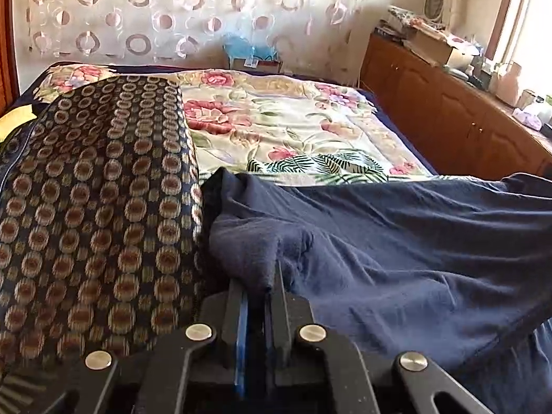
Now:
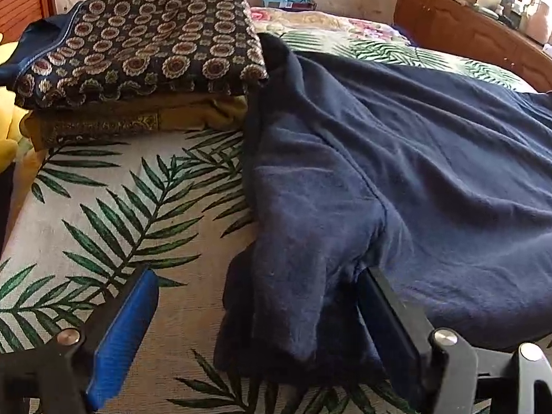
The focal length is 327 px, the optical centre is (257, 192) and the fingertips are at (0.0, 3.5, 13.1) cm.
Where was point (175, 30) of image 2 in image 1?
[111, 248]
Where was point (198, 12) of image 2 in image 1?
[137, 219]
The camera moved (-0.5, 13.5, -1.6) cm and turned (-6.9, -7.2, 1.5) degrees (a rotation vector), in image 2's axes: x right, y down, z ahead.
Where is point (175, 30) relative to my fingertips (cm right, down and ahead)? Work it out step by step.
In image 1: (111, 248)
Lens distortion: too large to triangulate
Depth by eye ≈ 21.0 cm
Right of the camera ≈ -5.9 cm
Down from the camera ≈ -11.7 cm
From the fingertips = (right, down, depth) − fingertips = (-5.9, -11.7, 21.0) − (0.0, 3.5, 13.1) = (-5.9, -15.2, 7.9) cm
If I closed now, would that point be between the fingertips? no
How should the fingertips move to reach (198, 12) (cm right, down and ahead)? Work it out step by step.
In image 1: (137, 219)
Lens distortion: too large to triangulate
Depth by eye ≈ 22.6 cm
Right of the camera ≈ -4.6 cm
Down from the camera ≈ -14.2 cm
From the fingertips = (right, down, depth) − fingertips = (-4.6, -14.2, 22.6) − (0.0, 3.5, 13.1) = (-4.6, -17.7, 9.5) cm
If I closed now, would that point be between the fingertips? no
